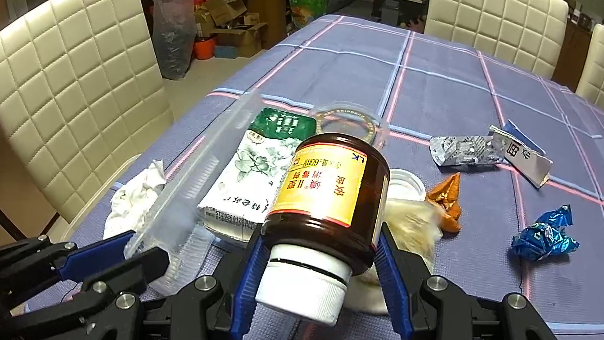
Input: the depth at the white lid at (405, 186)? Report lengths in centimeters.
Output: It's about 21.6 cm away.
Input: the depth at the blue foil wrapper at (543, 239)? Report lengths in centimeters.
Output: It's about 15.1 cm away.
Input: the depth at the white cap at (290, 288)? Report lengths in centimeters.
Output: It's about 7.9 cm away.
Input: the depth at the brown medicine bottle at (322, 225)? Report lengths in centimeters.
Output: It's about 8.6 cm away.
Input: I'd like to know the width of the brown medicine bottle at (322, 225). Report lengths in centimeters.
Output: It's about 3.9 cm across.
